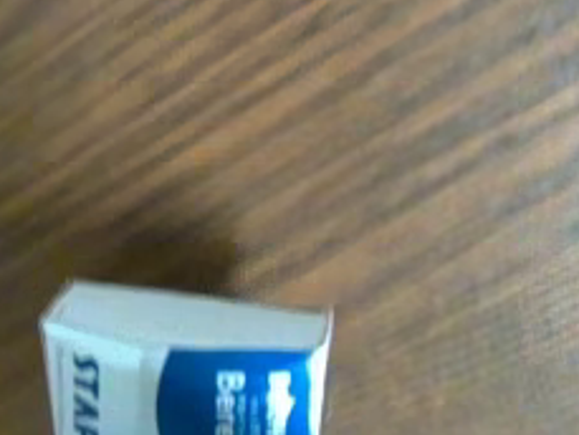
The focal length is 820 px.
Operator: What distance is the spot at x=426, y=393 from the camera at (mm)? Tell me briefly.
Robot: Looks like 108 mm.
Operator: What distance is the spot at x=405, y=365 from the camera at (mm)? Tell me briefly.
Robot: Looks like 107 mm.
Operator: What distance is the spot at x=109, y=11 from the camera at (mm)? Tell me briefly.
Robot: Looks like 94 mm.
